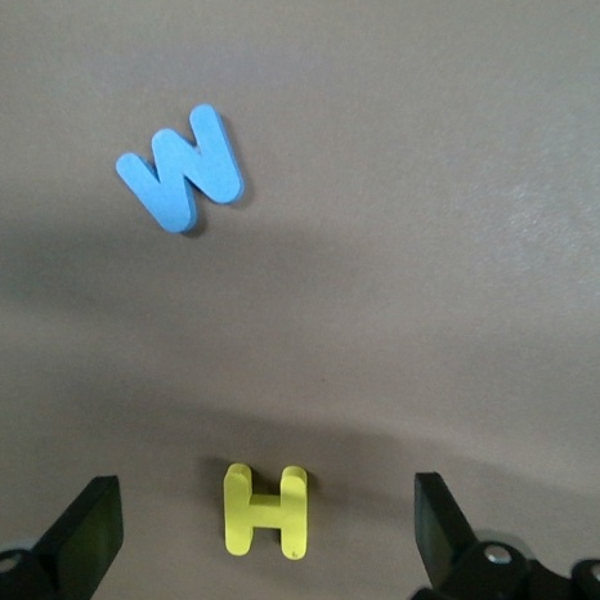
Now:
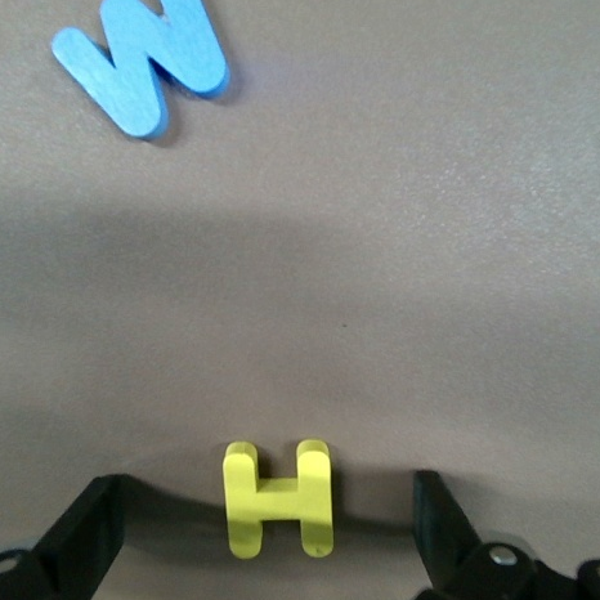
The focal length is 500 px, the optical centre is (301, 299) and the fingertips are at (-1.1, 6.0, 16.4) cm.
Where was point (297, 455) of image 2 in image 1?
[281, 476]
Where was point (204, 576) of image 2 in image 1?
[201, 567]
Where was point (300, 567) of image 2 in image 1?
[280, 565]
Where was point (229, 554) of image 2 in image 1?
[224, 550]
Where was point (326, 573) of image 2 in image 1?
[301, 572]
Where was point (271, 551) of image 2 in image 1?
[257, 551]
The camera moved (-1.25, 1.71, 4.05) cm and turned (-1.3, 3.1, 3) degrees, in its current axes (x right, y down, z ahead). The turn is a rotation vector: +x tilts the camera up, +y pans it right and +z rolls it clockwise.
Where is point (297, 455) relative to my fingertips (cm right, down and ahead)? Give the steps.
In image 1: (281, 476)
Lens distortion: small
Corrected for the turn = (281, 476) rotated by (1.3, -3.1, -3) degrees = (263, 465)
Shift in x = 263 - 297 = -34 px
Pixels from centre = 263 - 301 = -38 px
Depth = (focal length × move right - pixels from centre × move ahead) / shift = (500 × (-1.25) - (-38) × 4.05) / (-34) = (-625 - (-153.9)) / (-34) = -471.1 / (-34) = 13.9 cm
Right of the camera = (x - centre x) × depth / focal length = (297 - 301) × 13.9 / 500 = -0.1 cm
Down from the camera = (y - centre y) × depth / focal length = (455 - 299) × 13.9 / 500 = 4.3 cm
Offset = (right, down, depth) - fingertips = (-0.1, 4.3, 13.9) - (-1.1, 6.0, 16.4) = (1.0, -1.7, -2.5) cm
Would closing now pinch that exact spot? no
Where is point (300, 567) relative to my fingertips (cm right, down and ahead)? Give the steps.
In image 1: (280, 565)
Lens distortion: small
Corrected for the turn = (280, 565) rotated by (1.3, -3.1, -3) degrees = (267, 553)
Shift in x = 267 - 300 = -33 px
Pixels from centre = 267 - 301 = -34 px
Depth = (focal length × move right - pixels from centre × move ahead) / shift = (500 × (-1.25) - (-34) × 4.05) / (-33) = (-625 - (-137.7)) / (-33) = -487.3 / (-33) = 14.8 cm
Right of the camera = (x - centre x) × depth / focal length = (300 - 301) × 14.8 / 500 = 0.0 cm
Down from the camera = (y - centre y) × depth / focal length = (567 - 299) × 14.8 / 500 = 7.9 cm
Offset = (right, down, depth) - fingertips = (0.0, 7.9, 14.8) - (-1.1, 6.0, 16.4) = (1.1, 1.9, -1.6) cm
Would closing now pinch that exact spot? no
